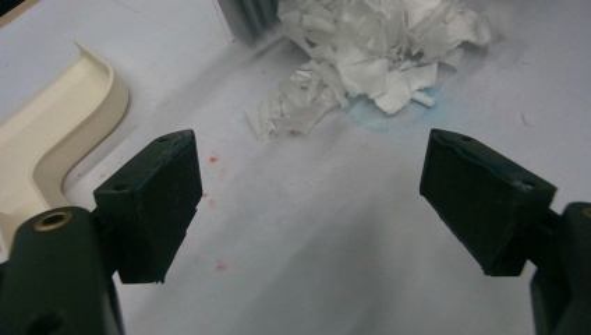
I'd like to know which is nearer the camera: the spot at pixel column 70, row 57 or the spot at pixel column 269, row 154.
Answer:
the spot at pixel column 269, row 154
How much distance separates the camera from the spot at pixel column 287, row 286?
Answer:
about 12.4 centimetres
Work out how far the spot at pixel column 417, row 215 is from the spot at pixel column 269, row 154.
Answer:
about 7.7 centimetres
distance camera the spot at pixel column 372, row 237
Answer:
about 12.5 centimetres
